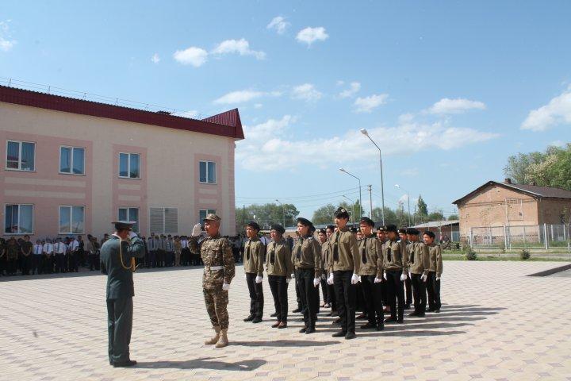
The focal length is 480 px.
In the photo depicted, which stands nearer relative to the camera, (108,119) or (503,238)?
(108,119)

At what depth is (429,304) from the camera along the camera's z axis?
1005 centimetres

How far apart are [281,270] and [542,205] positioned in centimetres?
4682

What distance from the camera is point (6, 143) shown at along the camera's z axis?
22453 millimetres

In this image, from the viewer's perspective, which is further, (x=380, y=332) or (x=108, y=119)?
(x=108, y=119)

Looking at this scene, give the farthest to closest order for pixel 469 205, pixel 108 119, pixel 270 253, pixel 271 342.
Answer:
pixel 469 205 → pixel 108 119 → pixel 270 253 → pixel 271 342

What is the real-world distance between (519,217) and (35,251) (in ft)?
148

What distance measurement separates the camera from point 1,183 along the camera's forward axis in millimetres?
22188

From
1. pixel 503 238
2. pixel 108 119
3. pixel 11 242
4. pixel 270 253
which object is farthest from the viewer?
pixel 503 238

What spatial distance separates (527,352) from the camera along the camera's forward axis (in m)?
6.34

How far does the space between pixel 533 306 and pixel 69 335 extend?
9.19 metres

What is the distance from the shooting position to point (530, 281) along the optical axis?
1530 cm

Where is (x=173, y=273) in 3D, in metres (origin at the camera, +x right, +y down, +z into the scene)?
(-5.11, 3.78, 21.75)

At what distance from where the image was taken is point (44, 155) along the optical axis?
23562mm

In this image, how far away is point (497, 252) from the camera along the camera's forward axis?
3034cm

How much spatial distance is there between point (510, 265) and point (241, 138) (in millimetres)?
18217

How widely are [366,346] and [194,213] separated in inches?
922

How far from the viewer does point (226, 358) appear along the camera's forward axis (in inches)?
256

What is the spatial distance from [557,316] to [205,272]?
21.7ft

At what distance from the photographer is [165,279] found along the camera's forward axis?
1852 centimetres

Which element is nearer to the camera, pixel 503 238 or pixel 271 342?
pixel 271 342

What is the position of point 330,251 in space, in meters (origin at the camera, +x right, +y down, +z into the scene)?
(0.76, 1.03, 8.12)

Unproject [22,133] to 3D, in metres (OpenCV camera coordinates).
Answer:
(-12.65, -2.73, 22.97)
